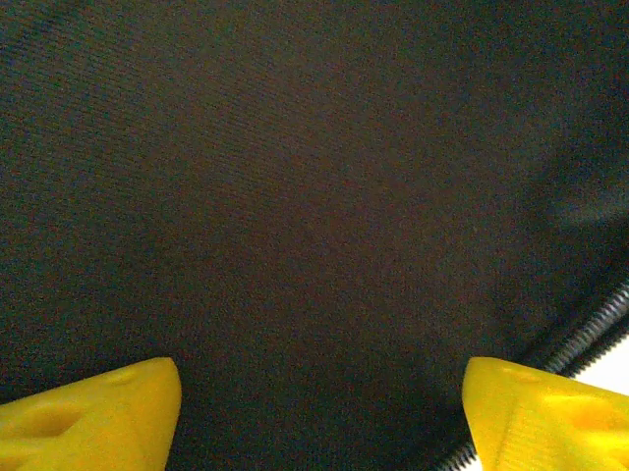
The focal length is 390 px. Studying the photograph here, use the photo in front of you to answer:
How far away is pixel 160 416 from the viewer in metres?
0.084

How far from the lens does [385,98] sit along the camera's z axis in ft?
0.338

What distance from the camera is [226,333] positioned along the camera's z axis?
0.099 metres

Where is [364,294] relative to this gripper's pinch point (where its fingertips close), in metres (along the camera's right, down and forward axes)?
(0.012, -0.018, 0.013)

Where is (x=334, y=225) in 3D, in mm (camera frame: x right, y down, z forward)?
(5, -3, 103)

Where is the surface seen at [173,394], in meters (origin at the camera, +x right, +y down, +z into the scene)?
(-0.033, 0.038, 0.091)

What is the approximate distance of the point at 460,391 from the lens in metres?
0.116

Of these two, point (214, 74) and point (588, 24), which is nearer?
point (214, 74)

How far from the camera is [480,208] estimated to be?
0.372 feet

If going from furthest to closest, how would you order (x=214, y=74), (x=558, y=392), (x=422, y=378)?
(x=422, y=378) → (x=214, y=74) → (x=558, y=392)

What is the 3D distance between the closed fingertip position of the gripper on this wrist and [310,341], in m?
0.013

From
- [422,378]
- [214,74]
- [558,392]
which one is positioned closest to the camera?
[558,392]

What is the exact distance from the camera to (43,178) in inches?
3.36

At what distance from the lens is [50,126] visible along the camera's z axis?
0.084 metres

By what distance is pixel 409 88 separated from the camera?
104 millimetres

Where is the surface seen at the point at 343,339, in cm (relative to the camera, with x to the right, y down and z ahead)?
(0.8, 2.9, 10.7)

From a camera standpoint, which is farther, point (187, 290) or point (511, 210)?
point (511, 210)

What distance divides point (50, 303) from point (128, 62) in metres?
0.058

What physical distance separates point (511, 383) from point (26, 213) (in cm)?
10.9

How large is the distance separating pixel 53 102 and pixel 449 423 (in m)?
0.134

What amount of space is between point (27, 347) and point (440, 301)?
106 mm

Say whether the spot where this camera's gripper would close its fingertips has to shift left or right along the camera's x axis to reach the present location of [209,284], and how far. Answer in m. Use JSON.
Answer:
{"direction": "left", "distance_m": 0.028}

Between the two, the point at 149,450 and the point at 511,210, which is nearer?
the point at 149,450

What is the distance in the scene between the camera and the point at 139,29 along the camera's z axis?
8.7cm

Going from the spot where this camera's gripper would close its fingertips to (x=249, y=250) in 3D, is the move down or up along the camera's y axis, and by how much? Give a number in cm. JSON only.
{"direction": "up", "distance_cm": 3.1}

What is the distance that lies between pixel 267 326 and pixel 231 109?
0.056 metres

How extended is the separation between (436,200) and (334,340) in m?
0.049
